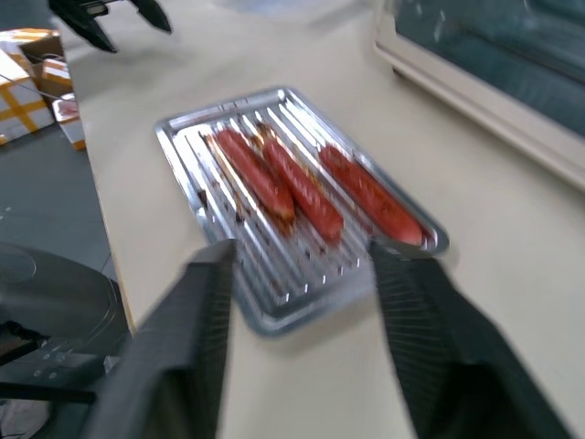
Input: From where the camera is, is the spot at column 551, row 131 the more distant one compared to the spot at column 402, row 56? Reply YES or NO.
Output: NO.
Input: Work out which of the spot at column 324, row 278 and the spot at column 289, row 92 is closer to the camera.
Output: The spot at column 324, row 278.
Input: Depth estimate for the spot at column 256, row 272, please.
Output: Approx. 22.7 cm.
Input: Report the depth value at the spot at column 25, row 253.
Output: Approx. 33.9 cm.
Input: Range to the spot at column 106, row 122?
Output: Approx. 36.1 cm.
